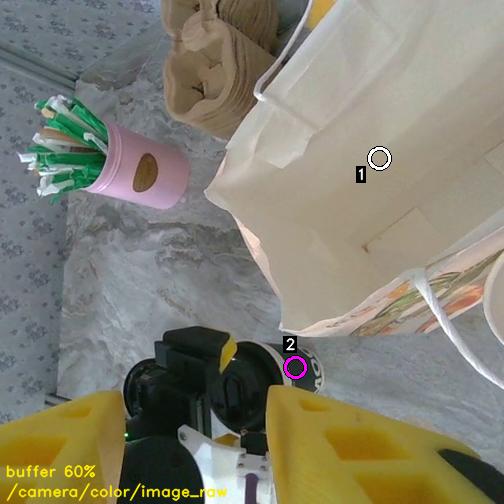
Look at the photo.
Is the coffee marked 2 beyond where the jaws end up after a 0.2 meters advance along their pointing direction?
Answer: yes
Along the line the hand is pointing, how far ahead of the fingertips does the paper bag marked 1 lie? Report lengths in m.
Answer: 0.259 meters
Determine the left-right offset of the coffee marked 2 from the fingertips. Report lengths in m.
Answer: right 0.106 meters
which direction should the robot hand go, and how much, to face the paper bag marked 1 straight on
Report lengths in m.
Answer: right 0.151 meters and up 0.001 meters
